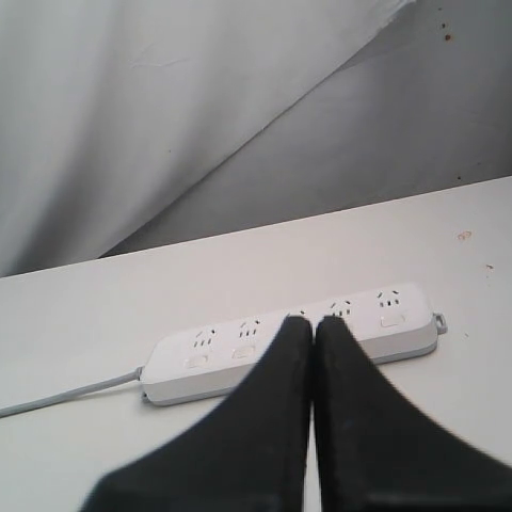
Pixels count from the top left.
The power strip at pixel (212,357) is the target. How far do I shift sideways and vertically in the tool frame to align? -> The gripper should go 7.6 centimeters left and 17.3 centimeters down.
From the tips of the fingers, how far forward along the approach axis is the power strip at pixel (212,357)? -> Still 27.2 centimeters.
